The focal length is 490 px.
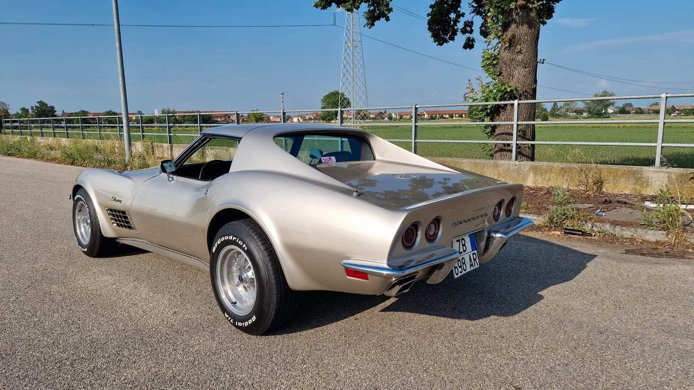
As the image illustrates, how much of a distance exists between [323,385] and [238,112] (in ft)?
38.4

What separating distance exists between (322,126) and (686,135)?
28.2 metres

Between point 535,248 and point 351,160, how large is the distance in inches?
90.7

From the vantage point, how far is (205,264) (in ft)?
11.4

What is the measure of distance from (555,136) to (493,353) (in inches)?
1078

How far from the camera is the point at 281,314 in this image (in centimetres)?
289

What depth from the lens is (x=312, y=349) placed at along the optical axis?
2.84 meters

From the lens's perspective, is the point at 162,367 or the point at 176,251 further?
the point at 176,251

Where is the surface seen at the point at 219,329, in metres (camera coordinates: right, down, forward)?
(-0.82, 0.86, 3.12)

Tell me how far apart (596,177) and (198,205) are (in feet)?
20.2

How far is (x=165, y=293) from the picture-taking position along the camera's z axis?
3736 mm

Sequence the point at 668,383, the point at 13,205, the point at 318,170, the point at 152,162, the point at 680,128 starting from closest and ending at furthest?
1. the point at 668,383
2. the point at 318,170
3. the point at 13,205
4. the point at 152,162
5. the point at 680,128

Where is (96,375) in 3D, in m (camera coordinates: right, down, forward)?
(-1.32, 0.95, 2.56)

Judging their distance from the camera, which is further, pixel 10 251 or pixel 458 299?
pixel 10 251

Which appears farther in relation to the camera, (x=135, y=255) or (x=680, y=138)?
(x=680, y=138)

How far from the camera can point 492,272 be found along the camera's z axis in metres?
4.23

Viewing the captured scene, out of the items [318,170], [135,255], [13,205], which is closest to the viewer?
[318,170]

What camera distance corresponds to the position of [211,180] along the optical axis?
3.49 meters

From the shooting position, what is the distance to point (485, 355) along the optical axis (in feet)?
9.00

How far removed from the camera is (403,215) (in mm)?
2529

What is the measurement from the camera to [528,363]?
8.69 feet

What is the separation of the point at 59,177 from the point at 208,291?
9.55 meters

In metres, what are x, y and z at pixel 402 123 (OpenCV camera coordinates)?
(1.26, -1.65, 11.13)
